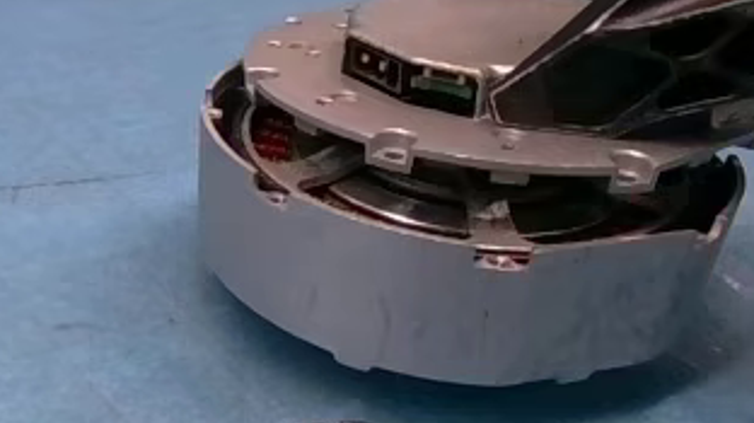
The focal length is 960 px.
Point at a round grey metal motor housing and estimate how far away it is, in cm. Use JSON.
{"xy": [428, 242], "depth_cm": 13.2}
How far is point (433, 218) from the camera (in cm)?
13.6
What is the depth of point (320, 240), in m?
0.138
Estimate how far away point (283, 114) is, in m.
0.151
